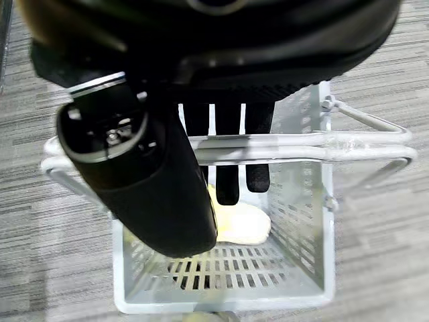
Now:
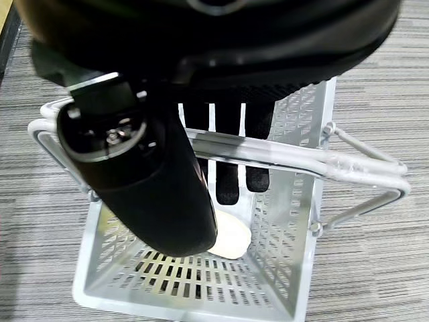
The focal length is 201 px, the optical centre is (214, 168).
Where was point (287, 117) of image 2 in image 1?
hidden
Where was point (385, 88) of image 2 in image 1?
hidden
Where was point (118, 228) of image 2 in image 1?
hidden
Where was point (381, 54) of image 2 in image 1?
hidden
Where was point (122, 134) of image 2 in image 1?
on the gripper
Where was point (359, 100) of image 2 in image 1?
hidden
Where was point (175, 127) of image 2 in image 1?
on the gripper
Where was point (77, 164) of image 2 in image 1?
on the gripper
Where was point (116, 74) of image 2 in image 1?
on the gripper
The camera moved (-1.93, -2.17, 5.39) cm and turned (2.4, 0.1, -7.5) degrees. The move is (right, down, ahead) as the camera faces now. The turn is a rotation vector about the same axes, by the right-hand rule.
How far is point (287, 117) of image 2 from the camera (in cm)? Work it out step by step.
Match in image 1: hidden, so can't triangulate
Depth ≈ 35.5 cm
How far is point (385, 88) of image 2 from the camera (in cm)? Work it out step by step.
Match in image 1: hidden, so can't triangulate
Depth ≈ 75.5 cm
